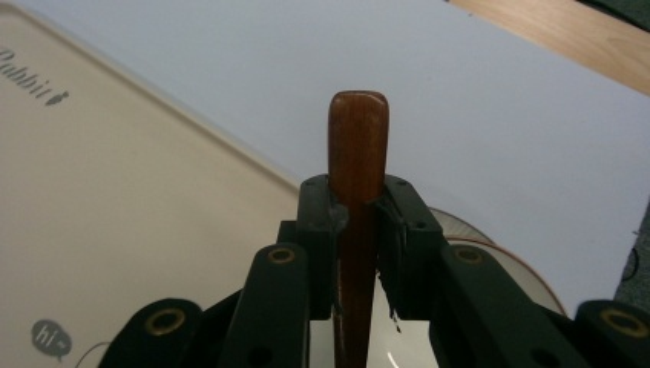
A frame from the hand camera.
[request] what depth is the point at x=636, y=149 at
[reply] approximately 27.0 cm
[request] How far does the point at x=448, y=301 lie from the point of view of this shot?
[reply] approximately 6.7 cm
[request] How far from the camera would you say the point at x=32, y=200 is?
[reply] approximately 25.5 cm
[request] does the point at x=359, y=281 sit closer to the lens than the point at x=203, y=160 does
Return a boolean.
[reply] true
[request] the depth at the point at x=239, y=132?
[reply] approximately 27.5 cm
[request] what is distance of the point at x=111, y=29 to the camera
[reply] approximately 30.6 cm
